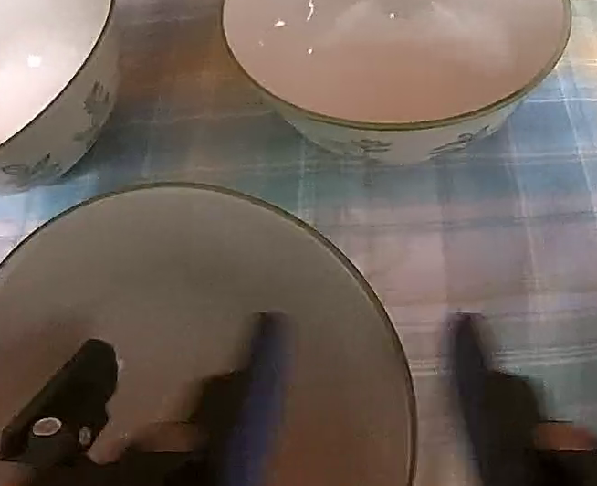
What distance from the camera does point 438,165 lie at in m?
0.228

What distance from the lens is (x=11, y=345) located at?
13.2 centimetres

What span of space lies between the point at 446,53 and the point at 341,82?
4.8 centimetres

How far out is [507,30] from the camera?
202 mm

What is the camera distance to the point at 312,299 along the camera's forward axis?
127 millimetres

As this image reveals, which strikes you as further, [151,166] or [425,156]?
[151,166]

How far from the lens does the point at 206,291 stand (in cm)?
14.0

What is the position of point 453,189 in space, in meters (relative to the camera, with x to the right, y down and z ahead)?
(0.063, -0.021, 0.222)

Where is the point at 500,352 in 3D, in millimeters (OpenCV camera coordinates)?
(72, 41, 192)

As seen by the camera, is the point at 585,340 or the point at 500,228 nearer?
the point at 585,340

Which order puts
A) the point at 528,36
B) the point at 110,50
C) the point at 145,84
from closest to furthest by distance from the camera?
the point at 528,36 → the point at 110,50 → the point at 145,84

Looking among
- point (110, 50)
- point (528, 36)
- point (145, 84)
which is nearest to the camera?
point (528, 36)

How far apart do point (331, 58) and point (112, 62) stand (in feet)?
0.302

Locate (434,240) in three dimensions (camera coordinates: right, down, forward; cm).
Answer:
(5.3, -0.1, 21.5)

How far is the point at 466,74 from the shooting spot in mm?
219

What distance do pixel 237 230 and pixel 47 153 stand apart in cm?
10.9

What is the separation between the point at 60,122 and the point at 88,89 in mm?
17

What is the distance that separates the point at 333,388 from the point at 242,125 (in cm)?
15.7

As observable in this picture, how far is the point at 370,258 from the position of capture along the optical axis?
0.707ft

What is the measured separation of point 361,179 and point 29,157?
0.437ft

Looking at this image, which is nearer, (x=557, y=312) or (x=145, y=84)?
(x=557, y=312)

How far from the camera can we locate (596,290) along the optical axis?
0.638 feet

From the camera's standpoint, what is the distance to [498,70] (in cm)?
20.9
